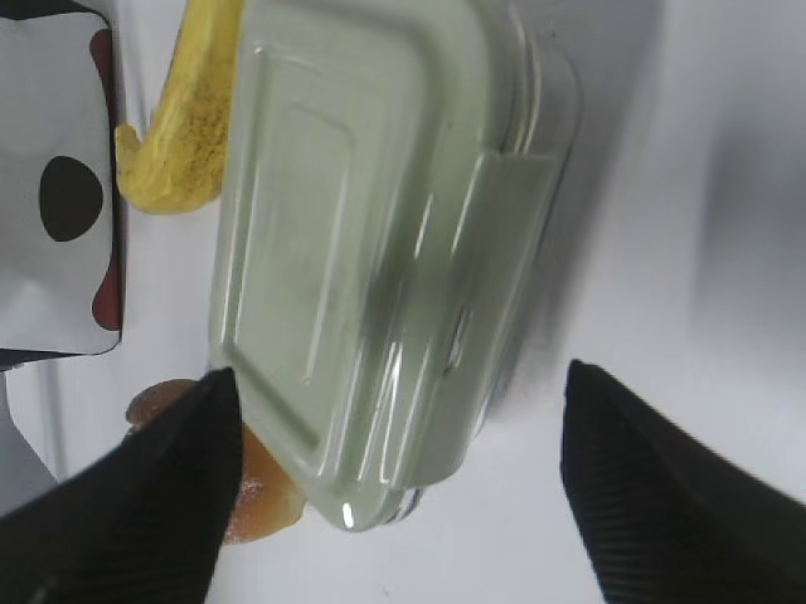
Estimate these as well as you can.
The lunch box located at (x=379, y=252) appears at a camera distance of 0.139 m.
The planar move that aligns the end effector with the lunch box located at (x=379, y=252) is 0.004 m left and 0.021 m up.
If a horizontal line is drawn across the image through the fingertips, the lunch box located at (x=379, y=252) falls above it.
